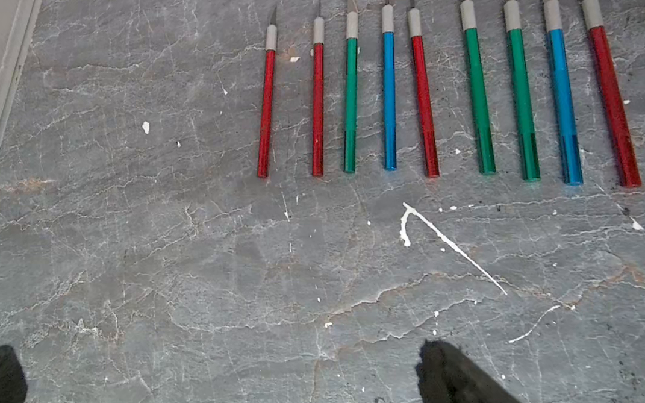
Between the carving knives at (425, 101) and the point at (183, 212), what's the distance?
18.2 cm
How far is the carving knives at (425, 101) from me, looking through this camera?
It's 28.8 cm away.
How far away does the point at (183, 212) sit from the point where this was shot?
It's 28.9 cm away.
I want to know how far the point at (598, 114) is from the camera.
Depth: 28.8 cm.
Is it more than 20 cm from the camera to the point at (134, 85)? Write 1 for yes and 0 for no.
1
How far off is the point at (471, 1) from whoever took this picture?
Depth: 29.7 cm.
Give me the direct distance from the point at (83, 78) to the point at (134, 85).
Roughly 5.5 cm.
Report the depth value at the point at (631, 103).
I'd say 28.8 cm.
